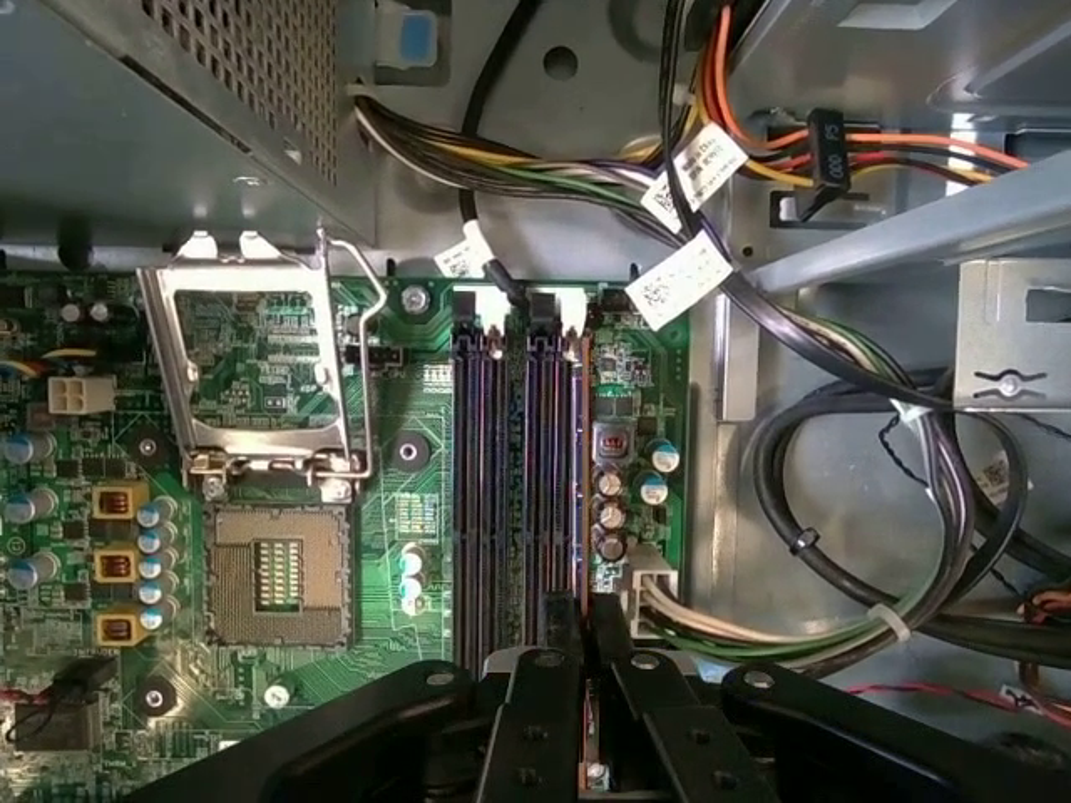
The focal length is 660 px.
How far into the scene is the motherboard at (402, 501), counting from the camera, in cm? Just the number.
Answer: 19.2
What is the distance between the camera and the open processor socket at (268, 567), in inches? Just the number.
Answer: 7.5
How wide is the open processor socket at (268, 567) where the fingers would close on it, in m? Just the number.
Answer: 0.039
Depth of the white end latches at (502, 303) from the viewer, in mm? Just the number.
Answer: 172
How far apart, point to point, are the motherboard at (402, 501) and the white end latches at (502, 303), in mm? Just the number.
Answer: 65
